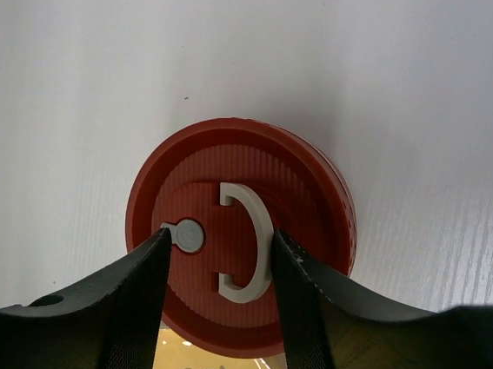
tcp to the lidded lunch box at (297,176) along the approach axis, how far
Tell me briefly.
17 millimetres forward.
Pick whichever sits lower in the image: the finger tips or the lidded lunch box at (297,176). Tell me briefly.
The finger tips are lower in the image.
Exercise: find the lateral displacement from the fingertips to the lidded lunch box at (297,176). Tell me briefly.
For the lidded lunch box at (297,176): 34 millimetres to the right.
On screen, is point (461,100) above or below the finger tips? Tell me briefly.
In the picture, point (461,100) is above the finger tips.
